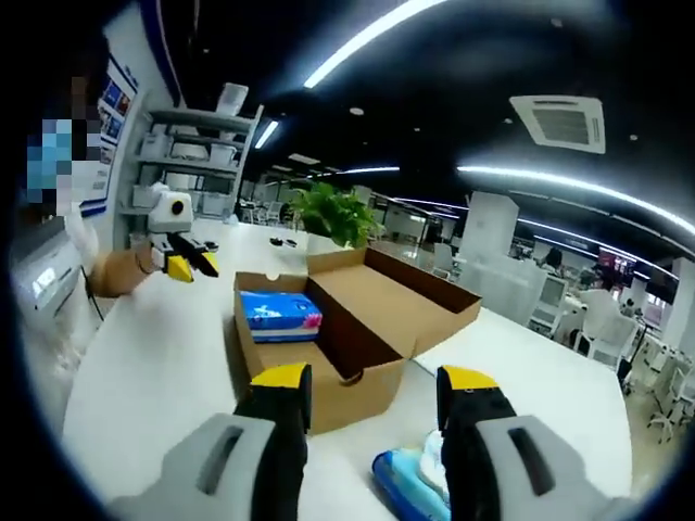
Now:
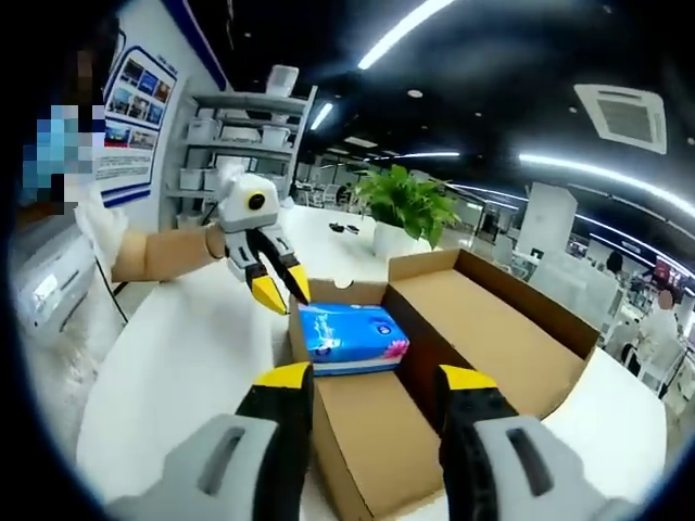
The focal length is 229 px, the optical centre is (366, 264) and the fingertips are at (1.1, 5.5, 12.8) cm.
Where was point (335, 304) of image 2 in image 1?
[268, 292]
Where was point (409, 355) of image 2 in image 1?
[325, 327]
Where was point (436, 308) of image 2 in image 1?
[347, 294]
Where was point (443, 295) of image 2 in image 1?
[355, 284]
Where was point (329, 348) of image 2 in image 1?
[261, 319]
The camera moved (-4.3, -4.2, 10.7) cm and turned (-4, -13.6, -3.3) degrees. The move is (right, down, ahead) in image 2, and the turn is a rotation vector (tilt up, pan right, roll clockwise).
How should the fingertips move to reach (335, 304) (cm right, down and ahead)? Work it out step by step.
Same point in image 1: (268, 292)
Lens distortion: small
Corrected for the turn = (268, 292) rotated by (4, 13.6, 3.3) degrees = (327, 271)
Shift in y = 271 - 304 = -33 px
Pixels from centre = 271 - 264 = 7 px
Depth = (focal length * move down - pixels from centre * move ahead) / shift = (229 * (-4.2) - 7 * 10.7) / (-33) = (-961.8 - 74.9) / (-33) = -1036.7 / (-33) = 31.4 cm
Right of the camera = (x - centre x) * depth / focal length = (335 - 366) * 31.4 / 229 = -4.3 cm
Down from the camera = (y - centre y) * depth / focal length = (304 - 264) * 31.4 / 229 = 5.5 cm
From the fingertips = (right, down, depth) - fingertips = (-4.3, 5.5, 31.4) - (1.1, 5.5, 12.8) = (-5.4, 0.0, 18.6) cm
Between the fingers? no
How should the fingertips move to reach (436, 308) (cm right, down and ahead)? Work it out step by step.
Same point in image 1: (347, 294)
Lens distortion: too large to triangulate
Depth by eye ~ 29.8 cm
Right of the camera ~ 9.4 cm
Down from the camera ~ 6.1 cm
From the fingertips = (right, down, depth) - fingertips = (9.4, 6.1, 29.8) - (1.1, 5.5, 12.8) = (8.3, 0.6, 17.0) cm
Between the fingers? no
